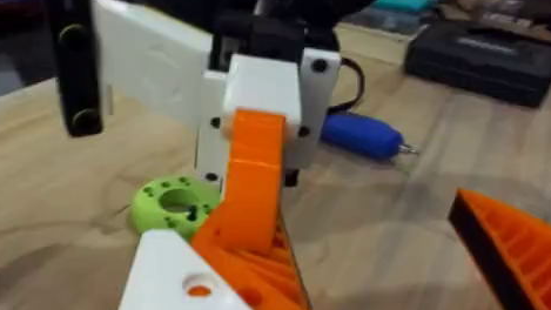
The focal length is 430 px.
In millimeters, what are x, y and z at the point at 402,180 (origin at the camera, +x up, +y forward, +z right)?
(-31, 518, 151)

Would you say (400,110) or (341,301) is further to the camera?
(400,110)

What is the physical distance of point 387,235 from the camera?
0.431m

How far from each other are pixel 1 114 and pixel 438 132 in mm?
601

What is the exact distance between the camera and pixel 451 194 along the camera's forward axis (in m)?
0.502

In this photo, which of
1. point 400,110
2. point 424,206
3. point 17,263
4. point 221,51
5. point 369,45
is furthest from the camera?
point 369,45

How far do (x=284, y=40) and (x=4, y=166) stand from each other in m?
0.404

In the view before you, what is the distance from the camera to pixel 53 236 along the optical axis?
1.248 ft

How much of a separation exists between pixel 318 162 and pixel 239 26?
33.6 cm

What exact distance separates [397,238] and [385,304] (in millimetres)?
87

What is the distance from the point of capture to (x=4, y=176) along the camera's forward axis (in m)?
0.445

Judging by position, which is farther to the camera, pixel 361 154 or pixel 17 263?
pixel 361 154

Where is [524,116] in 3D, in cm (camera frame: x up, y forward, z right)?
(5.9, 70.3, 39.3)

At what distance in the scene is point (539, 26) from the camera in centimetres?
175.9

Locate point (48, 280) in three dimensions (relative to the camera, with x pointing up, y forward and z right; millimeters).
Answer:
(-103, 339, -187)

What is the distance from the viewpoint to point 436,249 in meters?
0.420

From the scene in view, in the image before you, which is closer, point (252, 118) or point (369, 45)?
point (252, 118)

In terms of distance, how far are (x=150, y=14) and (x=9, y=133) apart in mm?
370

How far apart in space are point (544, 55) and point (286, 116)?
80.3 cm

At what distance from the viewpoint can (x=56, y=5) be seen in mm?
262

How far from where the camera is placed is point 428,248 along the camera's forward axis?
420mm

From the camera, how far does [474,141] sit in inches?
24.21

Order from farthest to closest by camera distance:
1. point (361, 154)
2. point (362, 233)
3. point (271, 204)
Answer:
1. point (361, 154)
2. point (362, 233)
3. point (271, 204)
